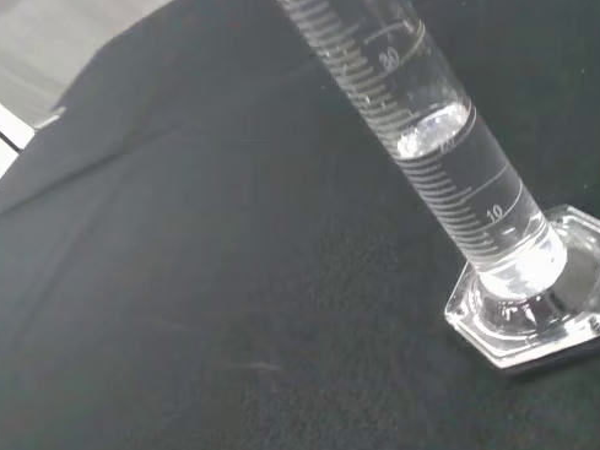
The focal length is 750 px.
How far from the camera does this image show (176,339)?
357 millimetres

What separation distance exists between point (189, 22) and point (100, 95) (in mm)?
120

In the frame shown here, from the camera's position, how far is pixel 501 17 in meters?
0.381

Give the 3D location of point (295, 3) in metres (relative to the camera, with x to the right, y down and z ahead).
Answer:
(-0.001, -0.053, 0.177)

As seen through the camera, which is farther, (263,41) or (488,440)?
(263,41)

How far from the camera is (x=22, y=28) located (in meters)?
2.217

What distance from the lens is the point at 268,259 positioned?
1.169 feet

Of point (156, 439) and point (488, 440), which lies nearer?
point (488, 440)

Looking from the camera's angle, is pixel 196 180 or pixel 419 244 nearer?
pixel 419 244

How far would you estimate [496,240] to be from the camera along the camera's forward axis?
8.50 inches

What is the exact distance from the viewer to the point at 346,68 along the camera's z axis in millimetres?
187

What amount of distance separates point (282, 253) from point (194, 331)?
55 millimetres

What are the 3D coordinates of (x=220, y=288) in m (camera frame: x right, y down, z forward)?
(-0.039, 0.031, 0.364)

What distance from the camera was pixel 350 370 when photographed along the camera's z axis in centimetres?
26.9

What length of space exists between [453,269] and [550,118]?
0.079 m

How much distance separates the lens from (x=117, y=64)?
0.835 metres

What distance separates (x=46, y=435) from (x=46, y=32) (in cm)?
204.9

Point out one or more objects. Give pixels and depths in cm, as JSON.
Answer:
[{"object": "cylinder", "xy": [442, 151], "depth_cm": 19.7}]
